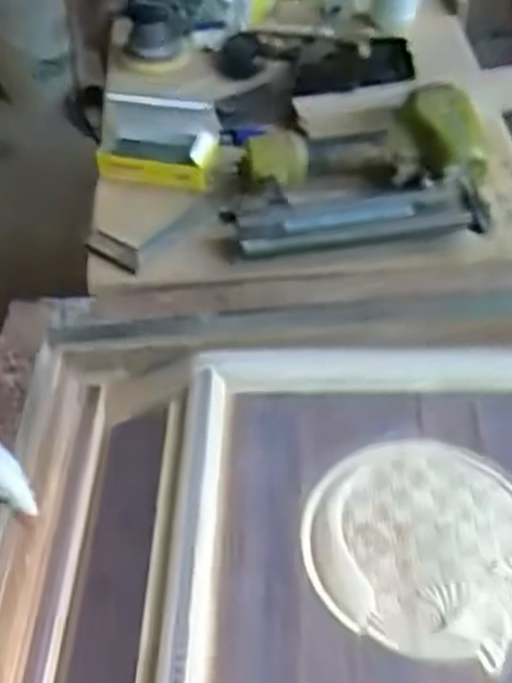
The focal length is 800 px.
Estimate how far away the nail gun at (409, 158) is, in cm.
84.0
